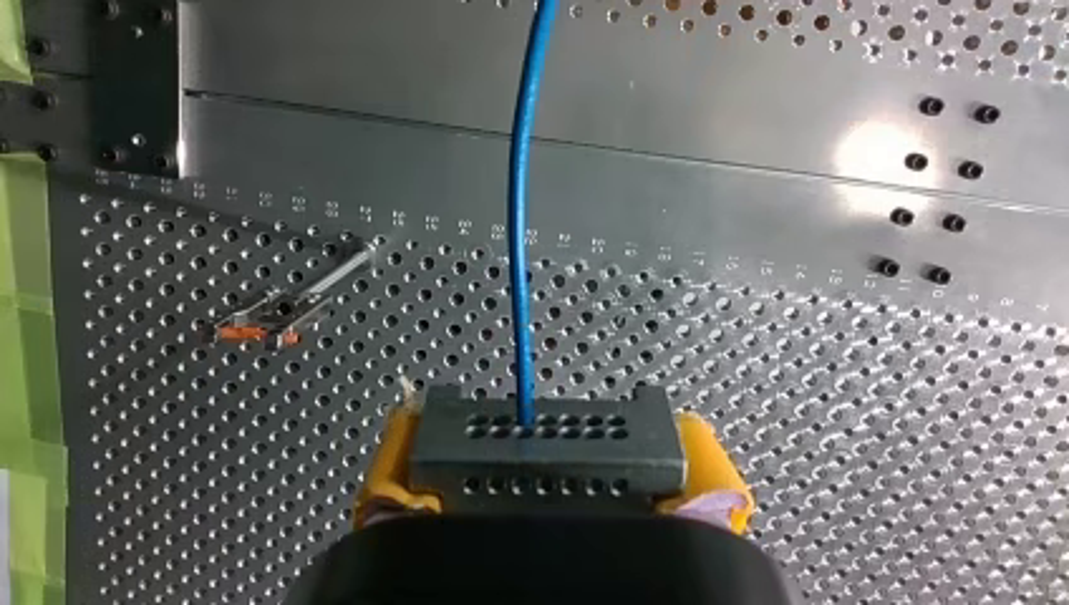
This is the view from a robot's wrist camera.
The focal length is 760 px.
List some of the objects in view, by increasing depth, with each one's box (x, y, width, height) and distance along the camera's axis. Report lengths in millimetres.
- metal tool with orange tips: [209, 247, 164, 103], 325 mm
- black screw: [973, 103, 28, 21], 411 mm
- black screw: [25, 38, 28, 20], 434 mm
- black screw: [30, 91, 28, 20], 441 mm
- green tape: [10, 471, 38, 106], 524 mm

